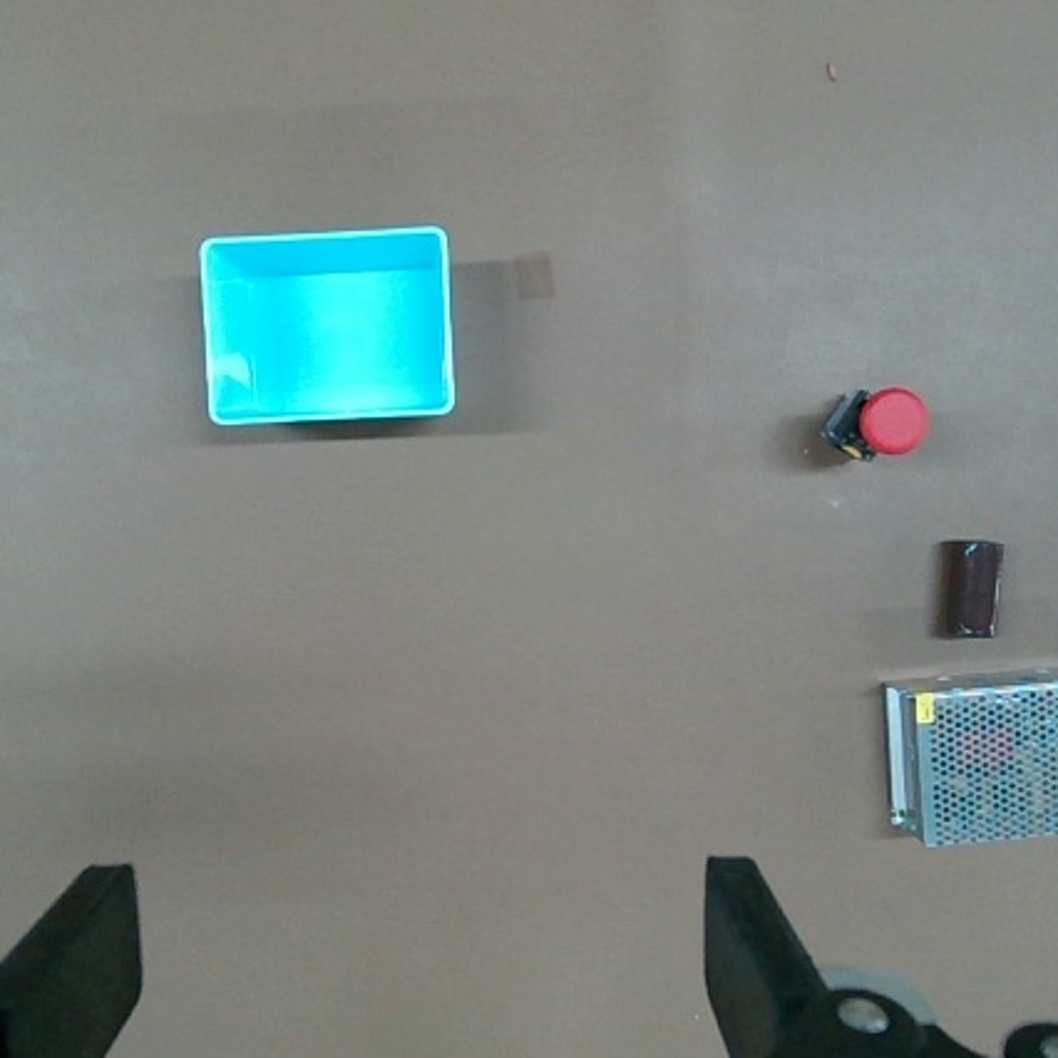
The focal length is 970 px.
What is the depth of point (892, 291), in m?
0.62
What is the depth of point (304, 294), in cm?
62.5
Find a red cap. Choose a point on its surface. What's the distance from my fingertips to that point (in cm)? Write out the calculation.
Where the fingertips would meet: at (426, 883), depth ≈ 16.4 cm
Red cap: at (895, 420), depth ≈ 54.8 cm
Forward = object depth - fingertip depth = 54.8 - 16.4 = 38.4 cm
Right of the fingertips ≈ 24.4 cm
Down from the fingertips ≈ -11.9 cm
Straight-line distance = sqrt(forward^2 + right^2 + down^2) = sqrt(38.4^2 + 24.4^2 + (-11.9)^2) = 47.0 cm
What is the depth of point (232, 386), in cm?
58.9
